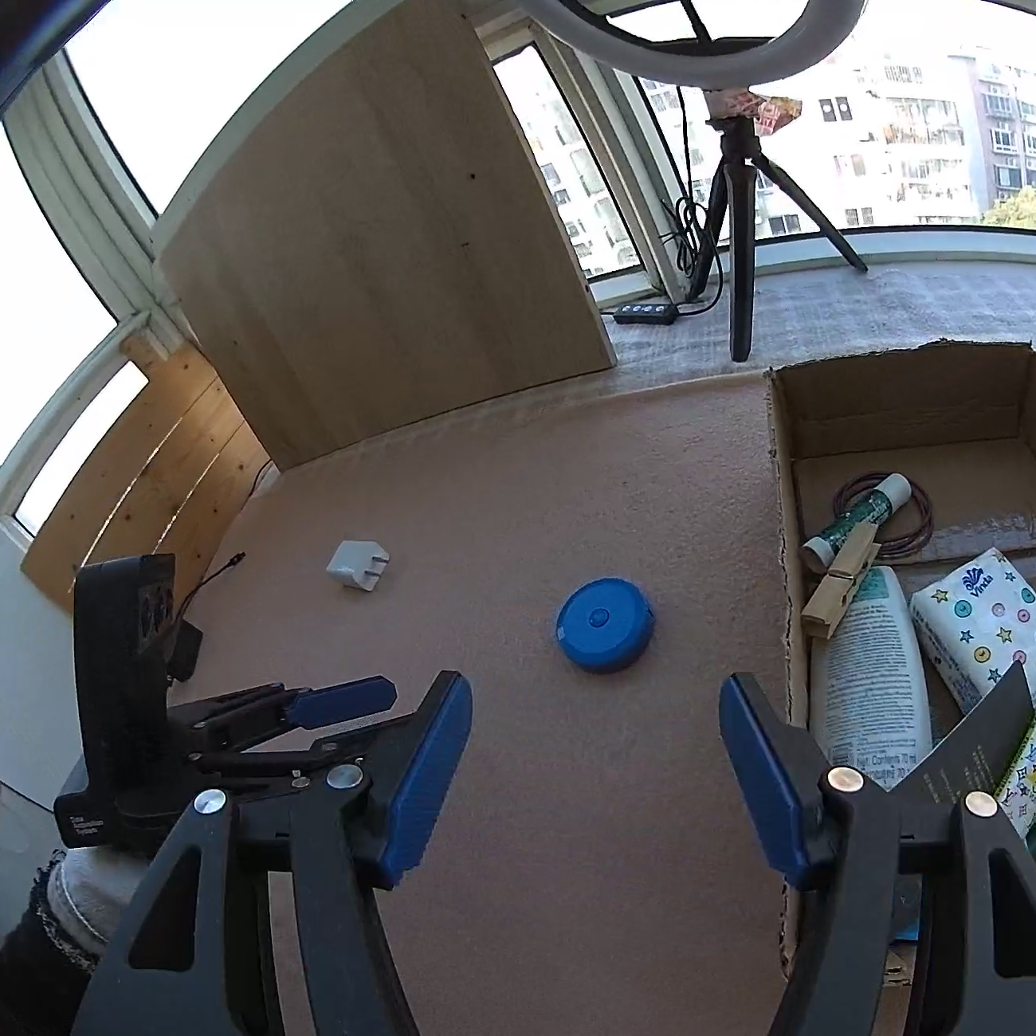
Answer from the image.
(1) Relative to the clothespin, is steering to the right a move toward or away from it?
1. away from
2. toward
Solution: 2
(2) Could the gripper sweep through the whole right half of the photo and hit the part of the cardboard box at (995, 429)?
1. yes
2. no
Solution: 1
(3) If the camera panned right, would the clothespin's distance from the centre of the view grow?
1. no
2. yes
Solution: 1
